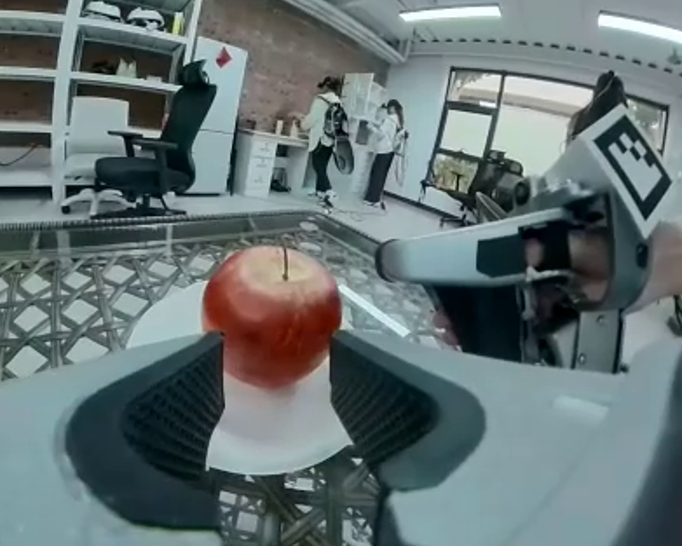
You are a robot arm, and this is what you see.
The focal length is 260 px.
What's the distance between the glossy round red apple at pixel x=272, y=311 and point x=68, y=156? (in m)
2.29 m.
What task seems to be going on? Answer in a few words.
Gripping an apple
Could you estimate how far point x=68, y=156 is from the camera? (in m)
1.14 m.
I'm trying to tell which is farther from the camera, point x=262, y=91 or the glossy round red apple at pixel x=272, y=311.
Point x=262, y=91.
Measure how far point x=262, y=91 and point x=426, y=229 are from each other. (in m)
2.80 m.
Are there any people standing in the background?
Yes, two people are standing near the back of the room.
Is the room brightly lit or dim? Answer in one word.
Bright
